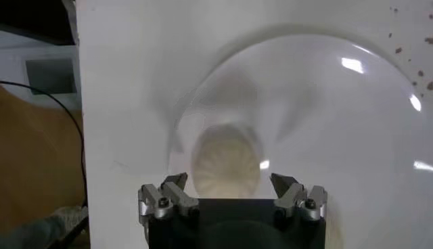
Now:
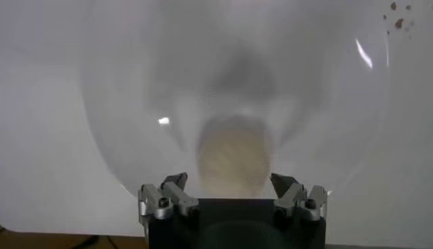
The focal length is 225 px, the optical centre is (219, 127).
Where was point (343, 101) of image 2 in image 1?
[397, 162]
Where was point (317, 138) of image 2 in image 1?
[380, 199]
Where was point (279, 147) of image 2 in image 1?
[345, 212]
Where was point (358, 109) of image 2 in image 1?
[414, 168]
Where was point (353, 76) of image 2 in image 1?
[401, 139]
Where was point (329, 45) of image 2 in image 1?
[371, 117]
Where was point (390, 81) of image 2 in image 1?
out of view
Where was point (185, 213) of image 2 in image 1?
on the gripper
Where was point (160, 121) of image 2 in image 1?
hidden
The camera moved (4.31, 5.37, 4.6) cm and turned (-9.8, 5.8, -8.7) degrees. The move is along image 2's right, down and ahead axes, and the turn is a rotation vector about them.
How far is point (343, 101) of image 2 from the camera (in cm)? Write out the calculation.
Match in image 1: (397, 162)
Lens distortion: small
With the camera's turn undone = (397, 162) rotated by (9.8, -5.8, 8.7) degrees = (356, 145)
Parallax in y = 145 - 101 = 44 px
Pixels from centre = 145 - 127 = 18 px
Depth = (focal length * move down - pixels from centre * move ahead) / parallax = (225 * 5.37 - 18 * 4.6) / 44 = (1208.25 - 82.8) / 44 = 1125.45 / 44 = 25.6 cm
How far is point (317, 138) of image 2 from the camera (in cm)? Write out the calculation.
Match in image 1: (380, 199)
Lens distortion: small
With the camera's turn undone = (380, 199) rotated by (9.8, -5.8, 8.7) degrees = (333, 175)
Parallax in y = 175 - 138 = 37 px
Pixels from centre = 175 - 127 = 48 px
Depth = (focal length * move down - pixels from centre * move ahead) / parallax = (225 * 5.37 - 48 * 4.6) / 37 = (1208.25 - 220.8) / 37 = 987.45 / 37 = 26.7 cm
